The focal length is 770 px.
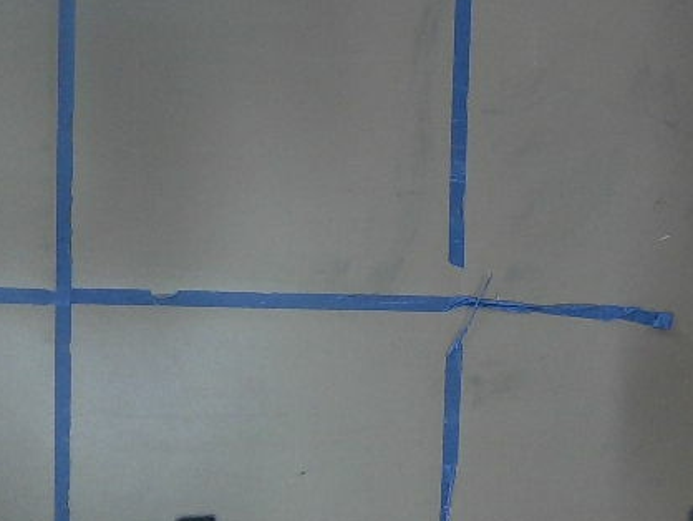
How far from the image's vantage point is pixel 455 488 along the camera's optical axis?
0.484m

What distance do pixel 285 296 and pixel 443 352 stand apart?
0.342ft

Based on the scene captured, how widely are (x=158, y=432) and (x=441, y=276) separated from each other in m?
0.203

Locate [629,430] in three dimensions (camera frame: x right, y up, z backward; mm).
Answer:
(178, -107, -475)

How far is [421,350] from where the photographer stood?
48.0 centimetres

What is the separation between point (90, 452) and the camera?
49.6cm

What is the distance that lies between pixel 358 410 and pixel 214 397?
0.298 feet

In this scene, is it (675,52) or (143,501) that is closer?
(675,52)

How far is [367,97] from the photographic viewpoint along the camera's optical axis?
47.2 cm

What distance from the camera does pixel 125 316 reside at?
490 mm

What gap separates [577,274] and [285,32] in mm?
234

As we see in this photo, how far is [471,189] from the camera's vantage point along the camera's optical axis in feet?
1.549

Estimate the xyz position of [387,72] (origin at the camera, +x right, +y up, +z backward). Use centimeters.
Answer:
(2.5, 11.5, -47.1)

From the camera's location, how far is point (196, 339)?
48.8cm

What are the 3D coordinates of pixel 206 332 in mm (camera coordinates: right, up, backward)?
(-87, -45, -487)

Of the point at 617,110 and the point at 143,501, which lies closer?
the point at 617,110

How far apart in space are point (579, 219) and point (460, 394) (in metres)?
0.131

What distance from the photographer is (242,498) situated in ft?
1.616

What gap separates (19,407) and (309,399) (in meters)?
0.183

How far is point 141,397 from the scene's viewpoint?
1.615 feet
